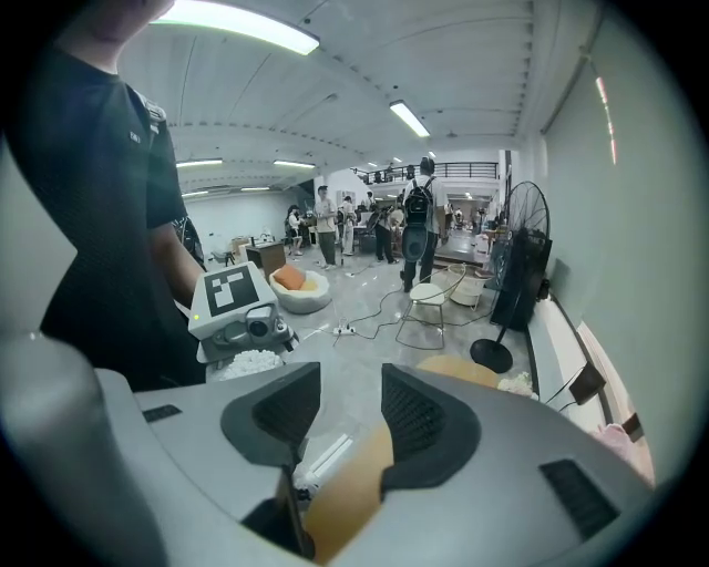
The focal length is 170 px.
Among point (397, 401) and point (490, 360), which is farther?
point (490, 360)

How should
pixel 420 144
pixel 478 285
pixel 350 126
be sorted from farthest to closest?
pixel 420 144, pixel 350 126, pixel 478 285

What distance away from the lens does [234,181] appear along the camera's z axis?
14.648 feet

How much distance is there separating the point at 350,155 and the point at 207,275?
5.163 metres

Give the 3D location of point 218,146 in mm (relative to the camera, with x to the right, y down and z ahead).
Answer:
(-2672, -2685, 2265)

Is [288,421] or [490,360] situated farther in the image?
[490,360]

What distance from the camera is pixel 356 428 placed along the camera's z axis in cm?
85.1

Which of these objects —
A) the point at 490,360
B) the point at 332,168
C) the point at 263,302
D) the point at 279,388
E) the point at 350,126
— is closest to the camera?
the point at 279,388

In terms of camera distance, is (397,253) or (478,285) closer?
(478,285)

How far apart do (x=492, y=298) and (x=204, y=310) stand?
304.9cm

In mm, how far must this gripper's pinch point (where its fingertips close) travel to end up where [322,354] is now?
1516

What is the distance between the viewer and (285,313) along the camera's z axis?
2109 millimetres

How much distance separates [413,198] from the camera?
1.691 metres

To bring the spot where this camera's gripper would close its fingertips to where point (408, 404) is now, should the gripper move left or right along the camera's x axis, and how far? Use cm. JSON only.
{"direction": "right", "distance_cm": 3.7}

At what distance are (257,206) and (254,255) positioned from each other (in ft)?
11.103

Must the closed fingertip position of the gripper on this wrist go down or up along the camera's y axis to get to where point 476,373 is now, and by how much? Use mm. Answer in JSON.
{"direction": "down", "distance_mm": 420}

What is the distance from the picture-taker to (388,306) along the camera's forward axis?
216.4 centimetres

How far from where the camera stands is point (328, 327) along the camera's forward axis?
5.993ft

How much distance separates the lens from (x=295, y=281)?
89.22 inches

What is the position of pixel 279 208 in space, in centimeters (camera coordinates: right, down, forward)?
(-257.9, -255.8, 544.5)

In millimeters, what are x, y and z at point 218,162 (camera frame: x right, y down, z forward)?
(-2667, -2368, 2393)

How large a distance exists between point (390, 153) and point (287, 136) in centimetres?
259.7

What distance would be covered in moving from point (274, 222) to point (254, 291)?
6.313 metres

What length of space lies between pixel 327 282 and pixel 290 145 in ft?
10.884

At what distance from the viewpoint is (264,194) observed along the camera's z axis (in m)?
5.159

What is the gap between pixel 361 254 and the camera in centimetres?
480.1

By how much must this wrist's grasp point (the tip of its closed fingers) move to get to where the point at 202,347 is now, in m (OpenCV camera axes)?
(-0.148, 0.016, 0.025)
